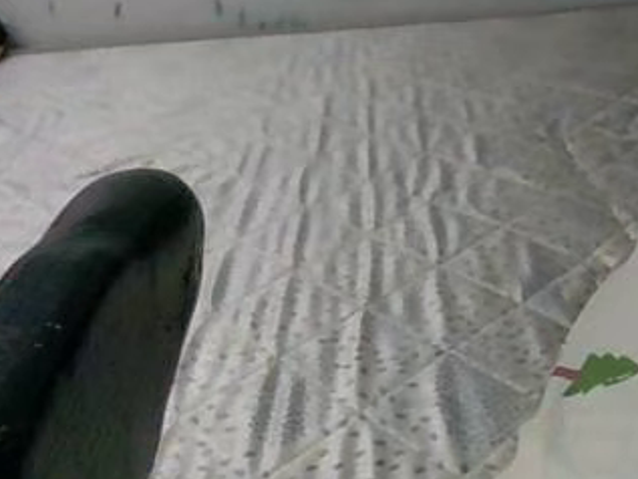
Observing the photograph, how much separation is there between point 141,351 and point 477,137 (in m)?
0.985

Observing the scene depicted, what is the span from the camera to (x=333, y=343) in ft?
2.357

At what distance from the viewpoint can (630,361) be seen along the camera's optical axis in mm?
455

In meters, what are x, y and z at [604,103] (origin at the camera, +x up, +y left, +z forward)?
(0.187, -0.393, 1.086)

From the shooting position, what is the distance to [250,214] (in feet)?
3.055

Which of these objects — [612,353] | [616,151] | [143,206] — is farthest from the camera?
[616,151]

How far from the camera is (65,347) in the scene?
0.230ft

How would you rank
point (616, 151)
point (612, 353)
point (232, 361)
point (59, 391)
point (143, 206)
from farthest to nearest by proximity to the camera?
point (616, 151), point (232, 361), point (612, 353), point (143, 206), point (59, 391)

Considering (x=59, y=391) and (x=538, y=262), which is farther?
(x=538, y=262)

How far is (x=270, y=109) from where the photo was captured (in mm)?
1196

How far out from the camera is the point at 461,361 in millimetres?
677

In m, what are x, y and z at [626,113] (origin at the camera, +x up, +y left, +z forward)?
(0.167, -0.409, 1.046)

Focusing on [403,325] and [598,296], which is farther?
[403,325]

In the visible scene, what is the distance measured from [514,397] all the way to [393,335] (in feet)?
0.416

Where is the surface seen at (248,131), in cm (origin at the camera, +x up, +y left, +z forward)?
(14.9, 9.6, 113.1)

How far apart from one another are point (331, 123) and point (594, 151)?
14.23 inches

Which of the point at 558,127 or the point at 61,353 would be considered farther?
the point at 558,127

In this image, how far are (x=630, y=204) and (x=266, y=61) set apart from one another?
2.405 feet

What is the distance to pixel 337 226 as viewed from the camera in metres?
0.887

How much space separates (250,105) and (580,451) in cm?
89.0

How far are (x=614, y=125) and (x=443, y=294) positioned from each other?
1.393 ft

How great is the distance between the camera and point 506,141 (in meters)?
1.017

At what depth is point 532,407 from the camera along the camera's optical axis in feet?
2.041
